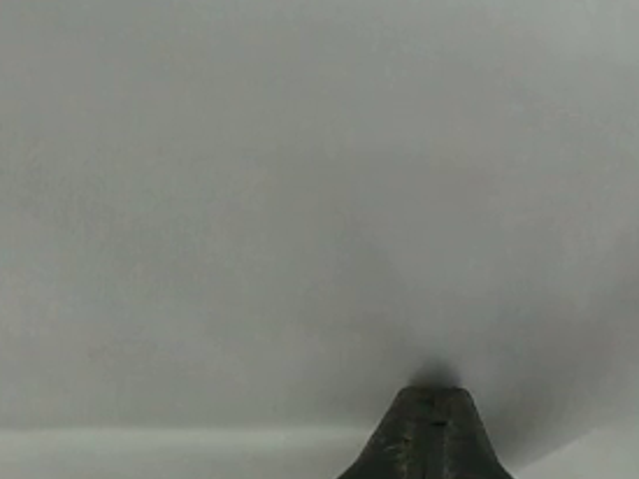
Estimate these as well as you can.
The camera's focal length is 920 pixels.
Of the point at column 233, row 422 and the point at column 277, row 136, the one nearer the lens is the point at column 277, row 136.
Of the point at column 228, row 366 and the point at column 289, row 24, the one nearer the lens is the point at column 289, row 24.
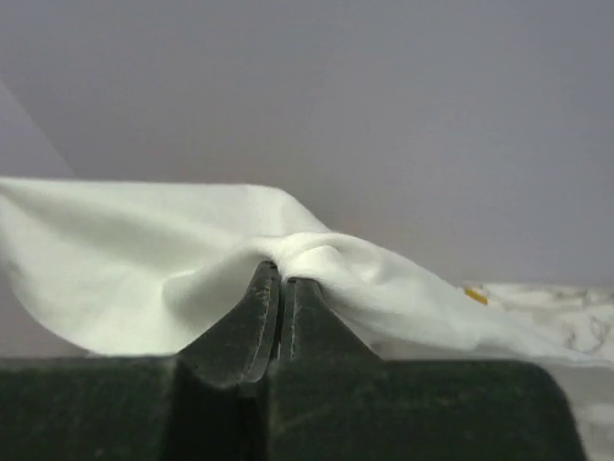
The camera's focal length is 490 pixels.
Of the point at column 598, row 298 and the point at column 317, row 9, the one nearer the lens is the point at column 317, row 9.
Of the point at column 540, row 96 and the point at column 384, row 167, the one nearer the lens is the point at column 540, row 96.
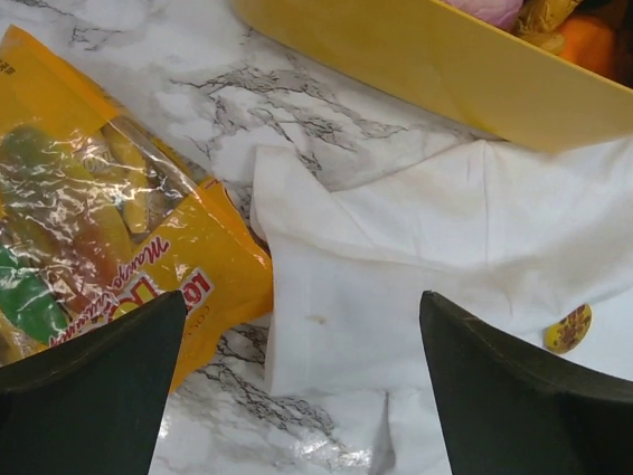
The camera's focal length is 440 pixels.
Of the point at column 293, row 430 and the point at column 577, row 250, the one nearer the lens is the point at column 293, row 430.
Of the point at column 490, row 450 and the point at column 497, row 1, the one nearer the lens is the point at column 490, row 450.
